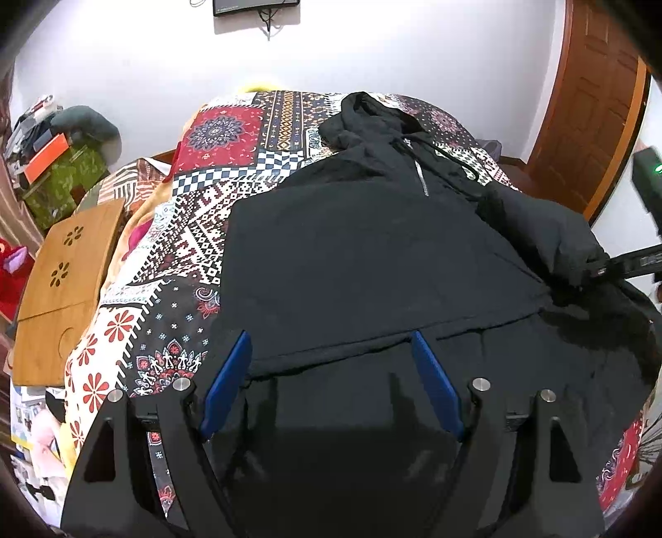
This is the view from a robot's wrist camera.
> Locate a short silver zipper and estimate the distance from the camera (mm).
(420, 174), 335 millimeters
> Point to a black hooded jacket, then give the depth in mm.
(372, 248), 259 millimeters
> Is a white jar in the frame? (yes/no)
No
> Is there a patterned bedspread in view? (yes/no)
Yes
